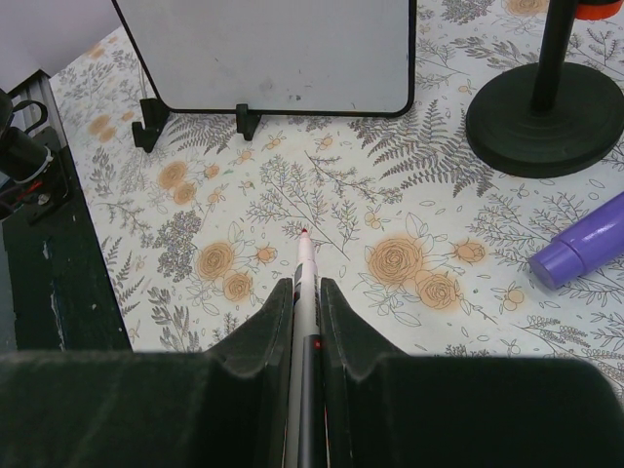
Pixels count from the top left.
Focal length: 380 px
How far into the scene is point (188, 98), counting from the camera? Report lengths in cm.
around 45.0cm
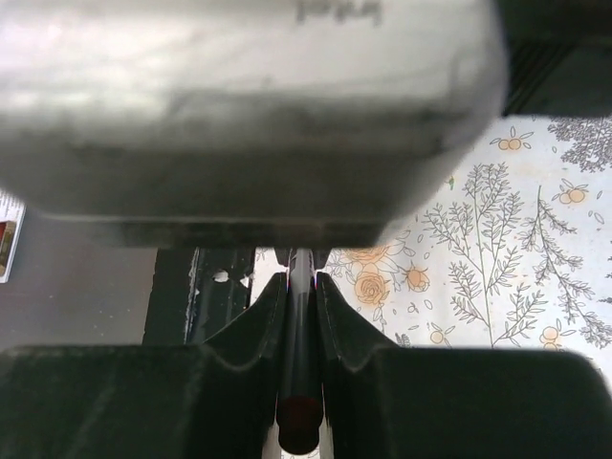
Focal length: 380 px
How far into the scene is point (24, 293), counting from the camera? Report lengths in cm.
around 48.1cm
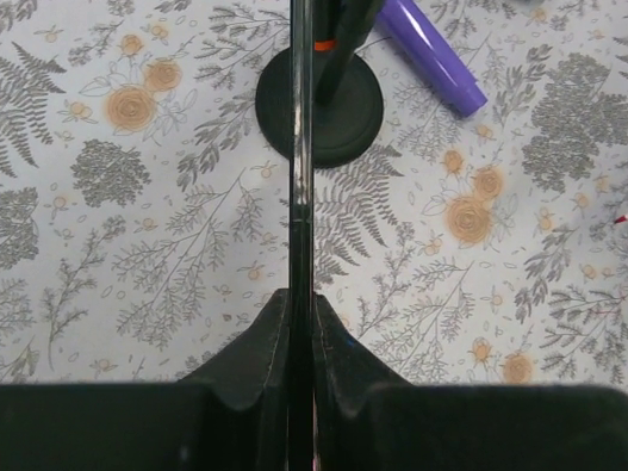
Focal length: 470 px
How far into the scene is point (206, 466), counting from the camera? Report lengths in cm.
around 4.4cm
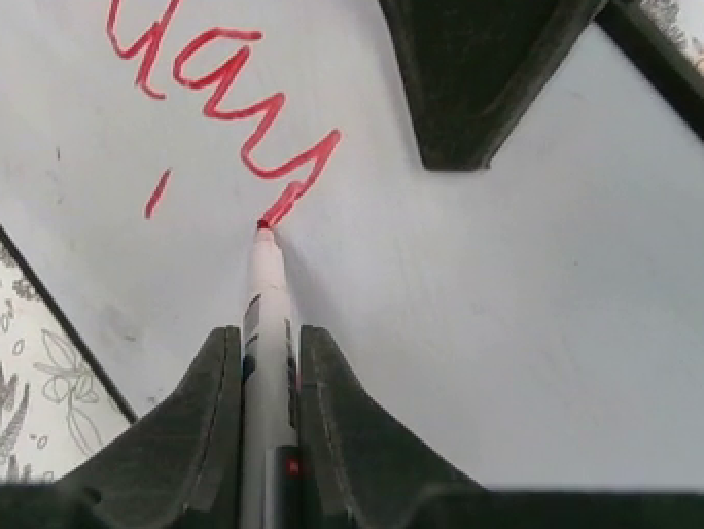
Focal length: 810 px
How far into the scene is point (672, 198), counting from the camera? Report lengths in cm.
around 13.5cm
